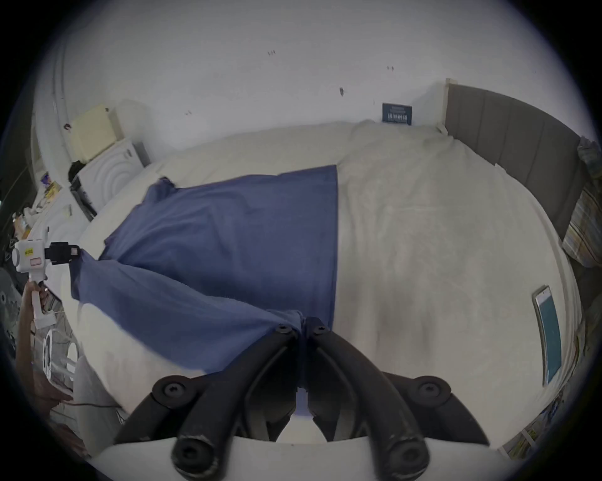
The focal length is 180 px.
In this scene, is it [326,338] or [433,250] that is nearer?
[326,338]

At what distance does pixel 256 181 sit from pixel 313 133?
0.41 meters

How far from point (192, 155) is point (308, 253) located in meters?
0.89

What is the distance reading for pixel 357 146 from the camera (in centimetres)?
45.9

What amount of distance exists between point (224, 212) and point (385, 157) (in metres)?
0.39

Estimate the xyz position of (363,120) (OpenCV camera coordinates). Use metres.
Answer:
(0.336, -0.648, 0.781)

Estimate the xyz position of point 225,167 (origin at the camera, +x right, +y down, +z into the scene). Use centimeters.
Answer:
(-23.1, -22.5, 48.5)

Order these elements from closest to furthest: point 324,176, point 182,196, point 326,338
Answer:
point 326,338
point 324,176
point 182,196

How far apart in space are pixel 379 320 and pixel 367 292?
3.4 cm

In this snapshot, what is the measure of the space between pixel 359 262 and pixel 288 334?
0.14m

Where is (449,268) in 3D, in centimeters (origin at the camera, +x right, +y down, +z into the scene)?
(18.9, 3.6, 17.3)

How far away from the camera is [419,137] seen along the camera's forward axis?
496 mm

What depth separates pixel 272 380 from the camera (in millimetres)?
61

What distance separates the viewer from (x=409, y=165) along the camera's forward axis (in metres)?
0.34

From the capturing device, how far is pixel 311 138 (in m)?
0.57

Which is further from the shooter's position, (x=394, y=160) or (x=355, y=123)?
(x=355, y=123)

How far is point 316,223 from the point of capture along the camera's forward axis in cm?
25.7

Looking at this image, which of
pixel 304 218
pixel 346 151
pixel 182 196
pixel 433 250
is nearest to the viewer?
pixel 433 250

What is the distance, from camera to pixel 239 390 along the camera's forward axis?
4.3 cm

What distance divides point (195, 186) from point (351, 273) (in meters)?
0.45

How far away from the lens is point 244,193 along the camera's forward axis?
338mm

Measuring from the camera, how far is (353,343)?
5.75 inches

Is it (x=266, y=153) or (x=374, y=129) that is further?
(x=374, y=129)
